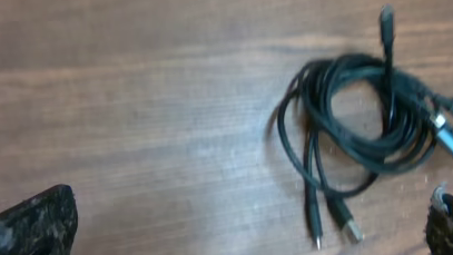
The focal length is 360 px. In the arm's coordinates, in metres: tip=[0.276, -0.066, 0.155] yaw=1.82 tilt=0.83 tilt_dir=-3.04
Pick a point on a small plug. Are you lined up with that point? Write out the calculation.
Small plug: at (450, 136)
Where the gripper would land if it went straight down: (216, 213)
Error right in the image ~ 0.169 m
Error up in the image ~ 0.054 m
Image right, in the arm's axes = (cos(yaw), sin(yaw)) = (cos(1.82), sin(1.82)) = (-0.247, 0.969)
Image up, in the arm's axes = (-sin(yaw), cos(yaw)) = (-0.969, -0.247)
Move = error right * image right + error up * image up = 0.169 * (-0.247, 0.969) + 0.054 * (-0.969, -0.247) = (-0.094, 0.150) m
Goal = tip + move = (0.276, -0.066) + (-0.094, 0.150) = (0.182, 0.084) m
Length of the move = sqrt((-0.094)**2 + 0.150**2) = 0.177 m
Lined up (within 0.02 m)? 0.177 >= 0.02, so no
